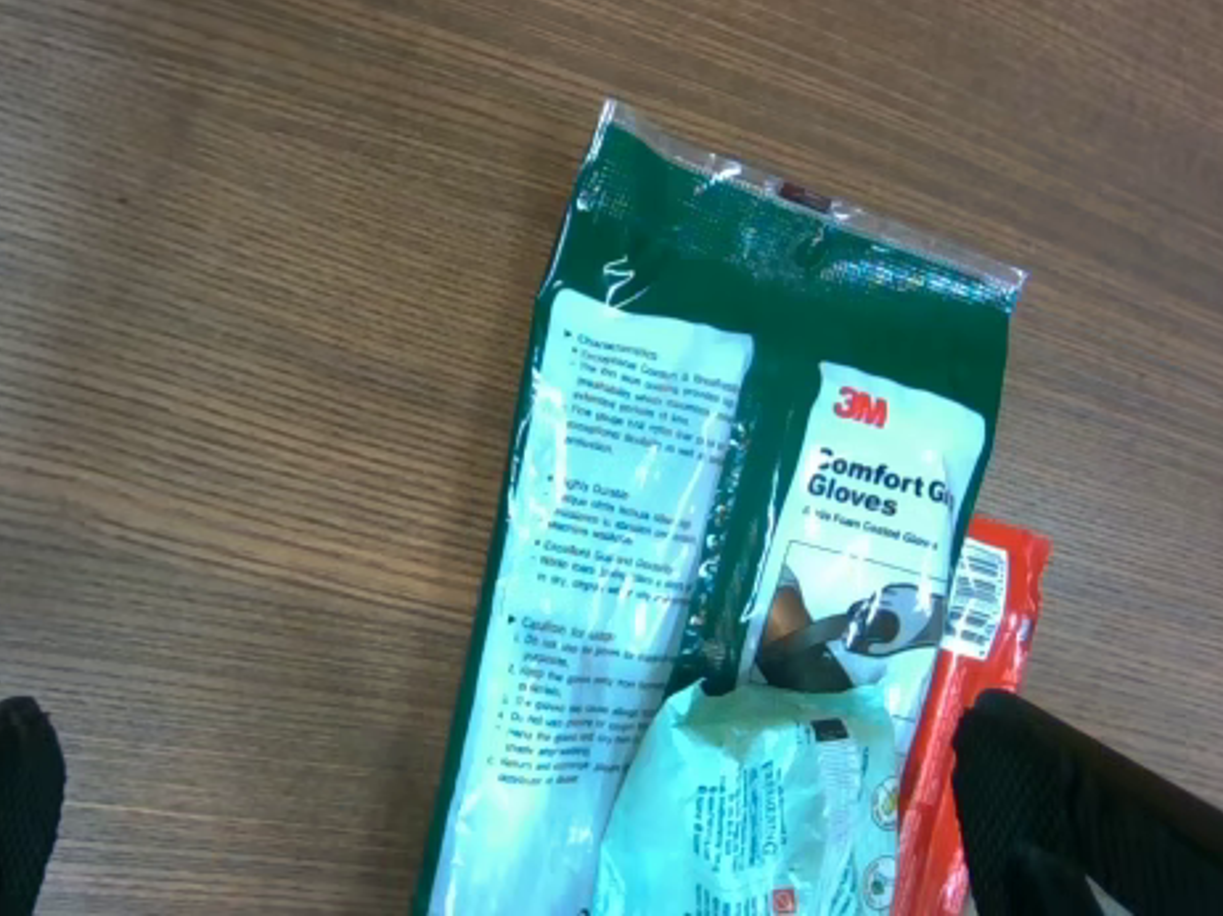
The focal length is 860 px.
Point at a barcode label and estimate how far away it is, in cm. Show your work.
Location: (980, 567)
Edges: (965, 656), (987, 547)
Apparent size = √((987 - 965)² + (656 - 547)²) = 111 px
Real size ≈ 3.1 cm
Distance from the camera = focal length × real size / apparent size = 860 × 3.1 / 111 = 24.0 cm
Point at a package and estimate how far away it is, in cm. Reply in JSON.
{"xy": [769, 334], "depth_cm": 21.3}
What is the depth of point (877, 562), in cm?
22.2
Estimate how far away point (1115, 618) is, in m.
0.263
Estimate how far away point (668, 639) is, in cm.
20.7
